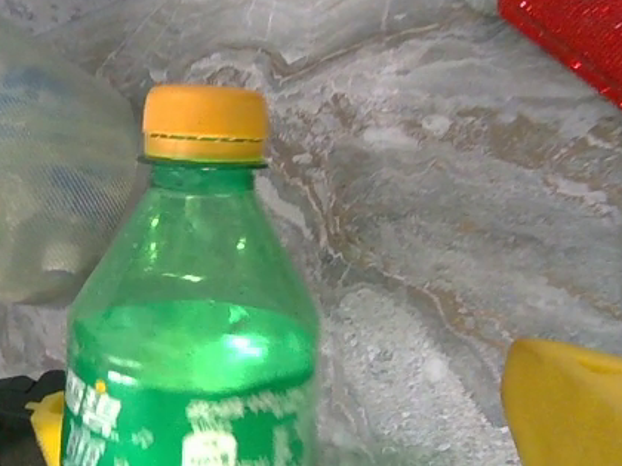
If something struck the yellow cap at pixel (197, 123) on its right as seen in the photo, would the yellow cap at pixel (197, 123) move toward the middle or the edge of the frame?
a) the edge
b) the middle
a

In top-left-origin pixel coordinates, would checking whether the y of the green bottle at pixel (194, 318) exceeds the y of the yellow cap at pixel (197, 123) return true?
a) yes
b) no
a

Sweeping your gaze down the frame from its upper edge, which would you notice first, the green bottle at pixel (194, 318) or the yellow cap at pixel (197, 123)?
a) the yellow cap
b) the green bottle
a

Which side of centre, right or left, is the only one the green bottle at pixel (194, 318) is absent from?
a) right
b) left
a

